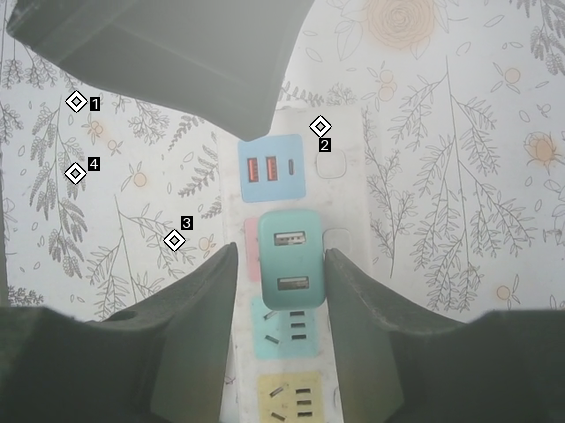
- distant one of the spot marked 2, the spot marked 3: the spot marked 3
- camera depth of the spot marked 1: 21.6 cm
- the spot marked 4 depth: 21.6 cm
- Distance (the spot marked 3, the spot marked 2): 11.2 cm
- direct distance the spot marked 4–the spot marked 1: 4.5 cm
